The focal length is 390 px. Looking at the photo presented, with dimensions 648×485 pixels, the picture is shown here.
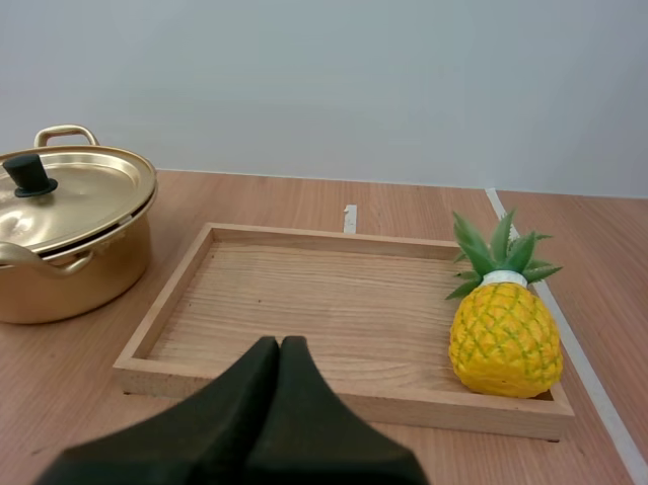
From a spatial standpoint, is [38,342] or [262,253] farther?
[262,253]

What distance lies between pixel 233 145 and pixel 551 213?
14.60 inches

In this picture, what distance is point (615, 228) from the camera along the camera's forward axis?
404 millimetres

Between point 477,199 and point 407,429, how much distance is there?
1.003 ft

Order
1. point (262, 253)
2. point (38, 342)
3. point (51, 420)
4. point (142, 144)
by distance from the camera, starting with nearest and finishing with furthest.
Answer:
point (51, 420) → point (38, 342) → point (262, 253) → point (142, 144)

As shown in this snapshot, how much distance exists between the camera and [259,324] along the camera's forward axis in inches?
10.99

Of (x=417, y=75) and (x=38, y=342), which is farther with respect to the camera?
(x=417, y=75)

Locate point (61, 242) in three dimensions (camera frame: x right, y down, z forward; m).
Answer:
(-0.162, 0.000, 0.242)

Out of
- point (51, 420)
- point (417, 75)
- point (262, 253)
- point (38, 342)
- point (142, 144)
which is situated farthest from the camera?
point (142, 144)

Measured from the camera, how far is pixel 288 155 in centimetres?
47.4

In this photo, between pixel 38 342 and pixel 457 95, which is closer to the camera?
pixel 38 342

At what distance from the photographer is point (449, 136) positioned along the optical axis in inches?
17.38

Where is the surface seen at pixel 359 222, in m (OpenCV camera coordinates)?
(0.037, -0.021, 0.408)

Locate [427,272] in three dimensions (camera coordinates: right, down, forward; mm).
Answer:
(86, 26, 328)

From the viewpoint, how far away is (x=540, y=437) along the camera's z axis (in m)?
0.222

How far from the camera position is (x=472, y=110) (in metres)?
0.423

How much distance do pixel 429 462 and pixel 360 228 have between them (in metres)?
0.233

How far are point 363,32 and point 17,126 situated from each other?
1.433 ft

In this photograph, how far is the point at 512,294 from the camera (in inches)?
8.85

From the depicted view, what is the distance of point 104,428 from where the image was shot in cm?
22.3

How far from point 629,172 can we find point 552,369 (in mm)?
365

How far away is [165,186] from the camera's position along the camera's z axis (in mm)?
464

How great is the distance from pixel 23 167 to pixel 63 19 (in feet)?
0.766
